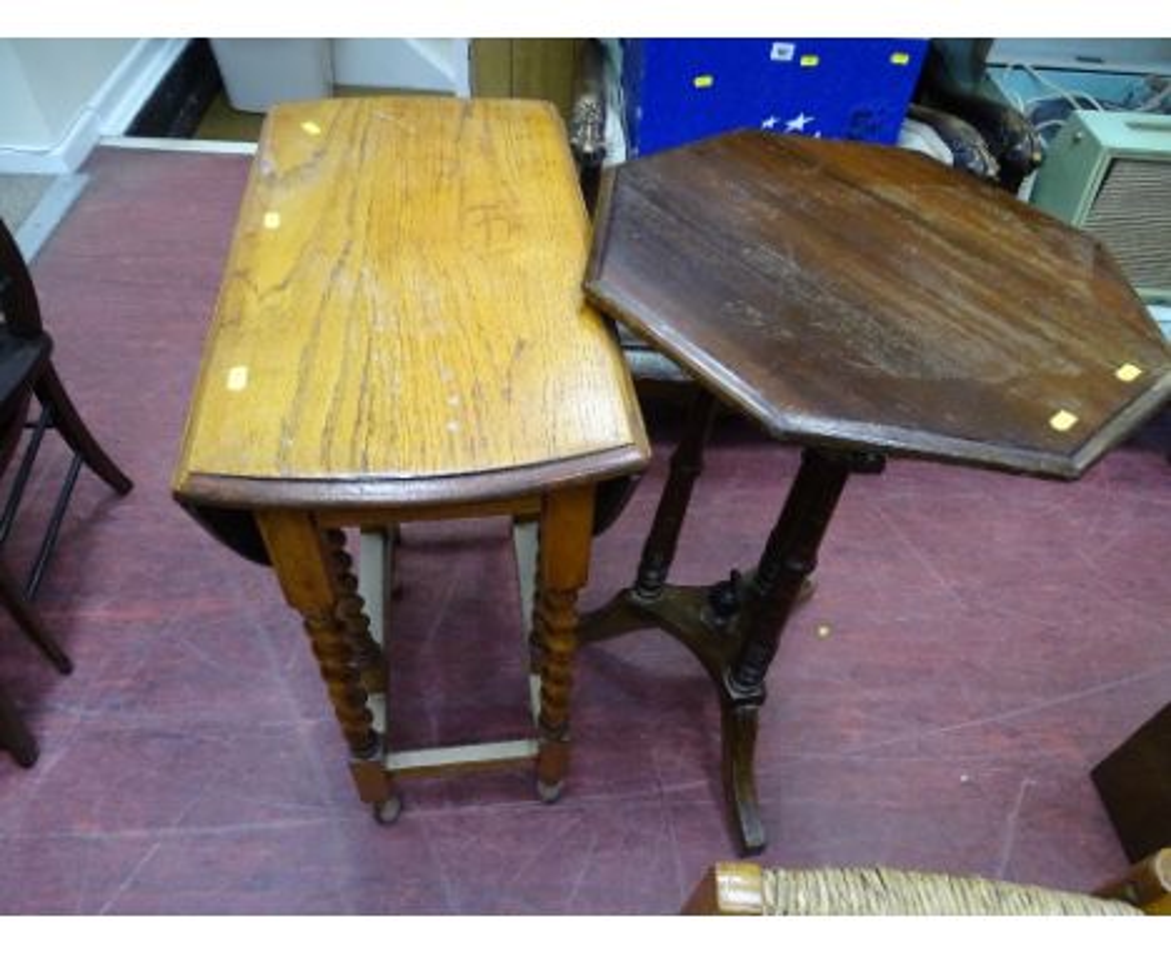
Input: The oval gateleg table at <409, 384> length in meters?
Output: approximately 0.91 m
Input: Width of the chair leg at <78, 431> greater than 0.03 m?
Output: yes
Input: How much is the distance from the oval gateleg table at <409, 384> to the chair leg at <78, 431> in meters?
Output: approximately 1.09 m
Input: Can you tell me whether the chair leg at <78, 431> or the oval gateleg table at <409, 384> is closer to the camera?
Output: the oval gateleg table
